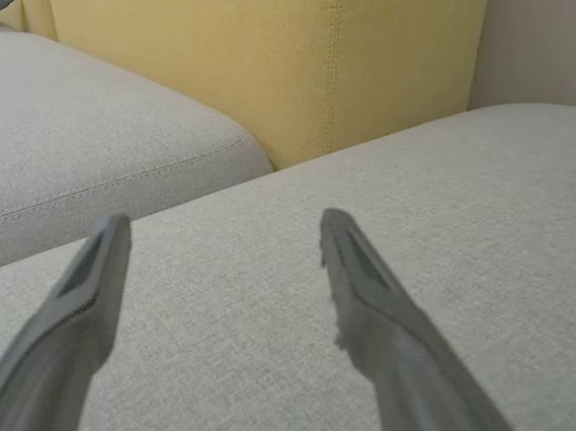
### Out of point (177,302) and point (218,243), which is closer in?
Point (177,302).

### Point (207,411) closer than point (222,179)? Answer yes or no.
Yes.

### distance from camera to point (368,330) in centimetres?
8.4 centimetres.

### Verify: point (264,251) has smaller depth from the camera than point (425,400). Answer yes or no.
No.

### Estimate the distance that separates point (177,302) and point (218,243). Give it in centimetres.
6.1 centimetres.

